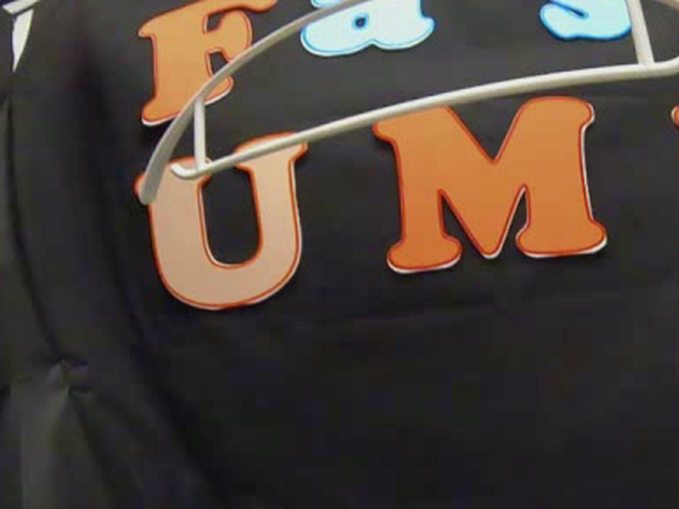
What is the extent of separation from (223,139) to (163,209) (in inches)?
6.93

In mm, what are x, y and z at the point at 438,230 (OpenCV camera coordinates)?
(163, -48, 936)

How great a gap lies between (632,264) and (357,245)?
471 mm

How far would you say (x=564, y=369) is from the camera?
0.839 m

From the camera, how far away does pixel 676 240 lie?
85.7 cm

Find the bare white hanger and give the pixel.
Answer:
[438, 62]

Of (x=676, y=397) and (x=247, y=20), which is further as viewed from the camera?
(x=247, y=20)

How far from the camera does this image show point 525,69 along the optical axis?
0.980 m

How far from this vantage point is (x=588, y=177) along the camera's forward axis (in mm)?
907

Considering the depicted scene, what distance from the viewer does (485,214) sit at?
925 millimetres

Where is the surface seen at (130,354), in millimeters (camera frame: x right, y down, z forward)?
(-409, 184, 1013)

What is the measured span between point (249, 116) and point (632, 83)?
0.708m

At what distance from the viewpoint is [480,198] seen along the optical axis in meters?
0.934

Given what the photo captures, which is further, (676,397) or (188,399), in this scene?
(188,399)

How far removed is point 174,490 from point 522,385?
27.56 inches

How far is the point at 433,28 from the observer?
0.996 meters

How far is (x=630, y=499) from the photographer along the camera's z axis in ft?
2.540
